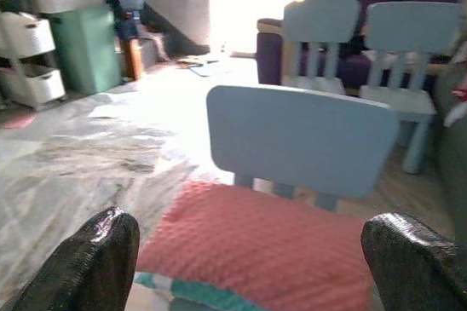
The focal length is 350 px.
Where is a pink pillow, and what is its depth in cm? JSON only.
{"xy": [290, 256], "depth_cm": 57.0}
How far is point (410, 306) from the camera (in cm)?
8.0
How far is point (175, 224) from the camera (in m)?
0.68
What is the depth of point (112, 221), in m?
0.09
